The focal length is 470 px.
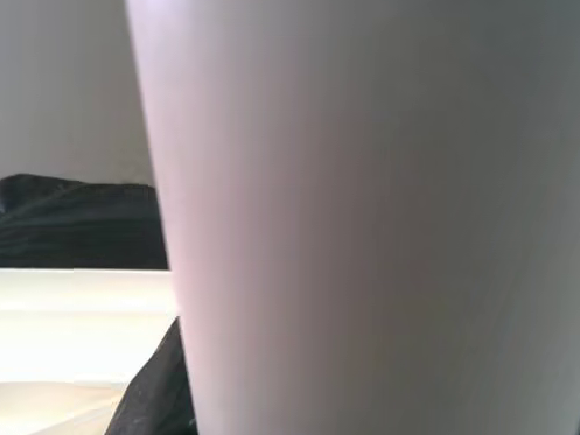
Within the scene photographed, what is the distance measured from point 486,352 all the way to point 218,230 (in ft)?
0.106

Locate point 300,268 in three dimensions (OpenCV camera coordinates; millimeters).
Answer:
(1, 5, 49)

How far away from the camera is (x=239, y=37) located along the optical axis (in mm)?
45

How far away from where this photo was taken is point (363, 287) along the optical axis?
0.048 metres

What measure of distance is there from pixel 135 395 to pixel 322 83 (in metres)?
0.049

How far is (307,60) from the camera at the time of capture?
42 millimetres

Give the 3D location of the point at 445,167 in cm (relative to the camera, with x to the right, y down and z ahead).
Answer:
(1.4, -0.5, 4.3)

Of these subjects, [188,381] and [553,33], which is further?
[188,381]

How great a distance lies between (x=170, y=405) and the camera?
61 millimetres

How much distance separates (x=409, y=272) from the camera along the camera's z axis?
47 millimetres

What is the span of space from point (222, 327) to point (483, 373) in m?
0.030

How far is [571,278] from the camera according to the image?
49 millimetres

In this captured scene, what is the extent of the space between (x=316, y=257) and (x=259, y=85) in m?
0.018

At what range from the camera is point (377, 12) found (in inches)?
1.56

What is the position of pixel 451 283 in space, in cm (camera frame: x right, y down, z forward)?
(1.6, 0.7, 4.7)

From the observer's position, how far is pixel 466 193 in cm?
4.4

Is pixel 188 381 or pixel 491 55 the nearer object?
pixel 491 55

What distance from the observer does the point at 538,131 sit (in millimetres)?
42
